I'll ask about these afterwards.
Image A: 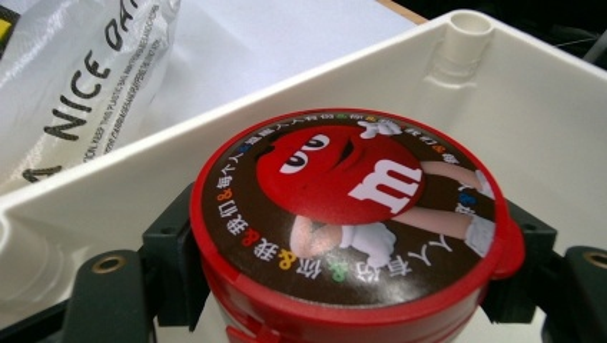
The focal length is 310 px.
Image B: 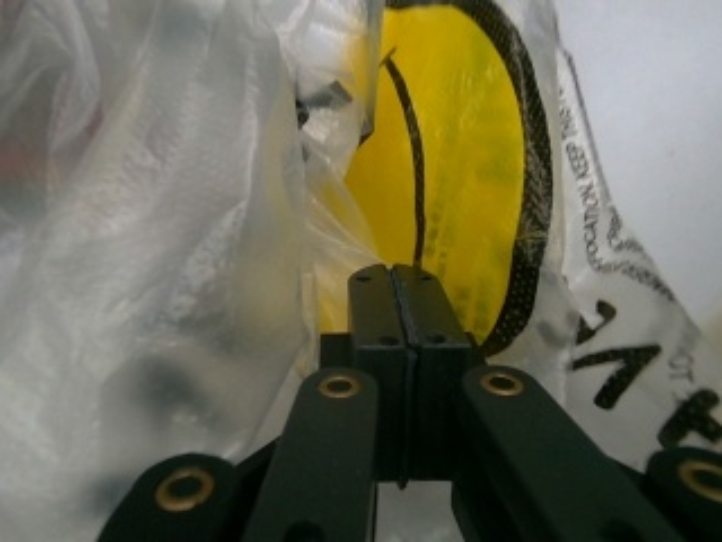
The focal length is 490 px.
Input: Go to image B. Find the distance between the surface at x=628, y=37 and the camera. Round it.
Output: 19 centimeters
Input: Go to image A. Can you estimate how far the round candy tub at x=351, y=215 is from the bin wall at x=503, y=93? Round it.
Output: 11 centimeters
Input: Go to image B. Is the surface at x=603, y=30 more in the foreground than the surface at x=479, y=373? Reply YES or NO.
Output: NO
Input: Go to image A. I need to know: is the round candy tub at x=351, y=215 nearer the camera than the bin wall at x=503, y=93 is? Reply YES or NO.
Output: YES
